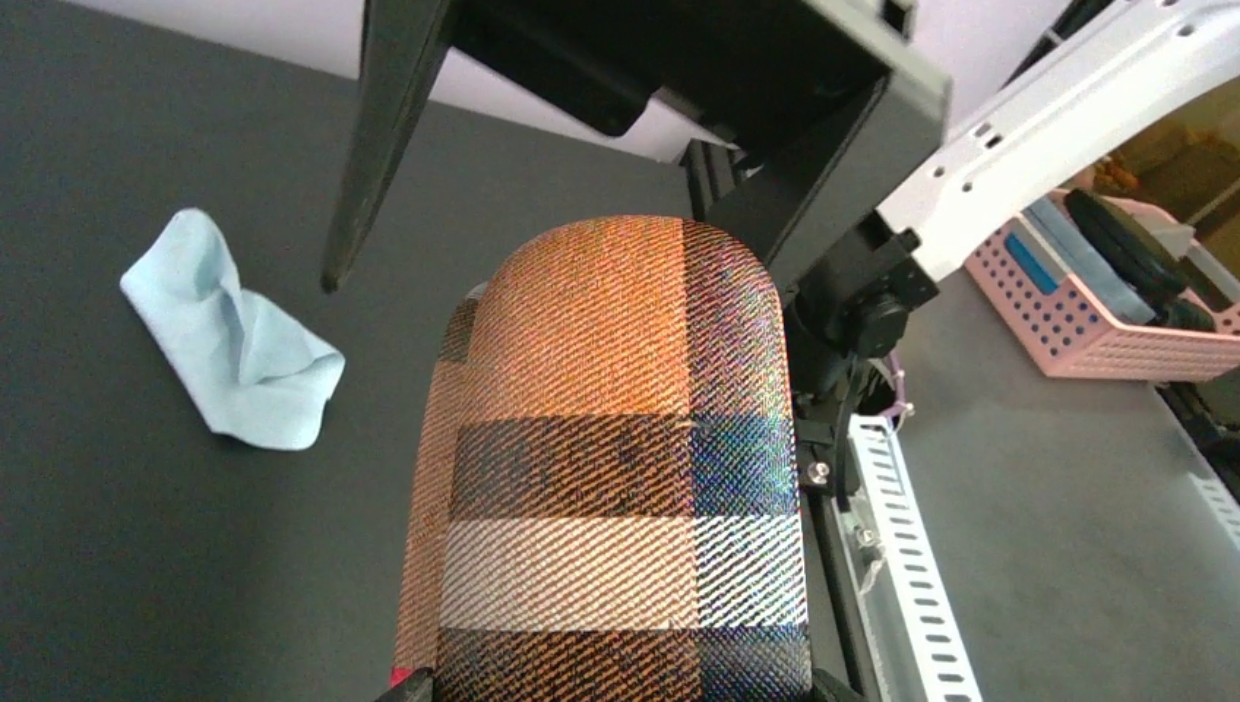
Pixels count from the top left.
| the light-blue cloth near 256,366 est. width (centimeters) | 7 |
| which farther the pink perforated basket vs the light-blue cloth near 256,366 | pink perforated basket |
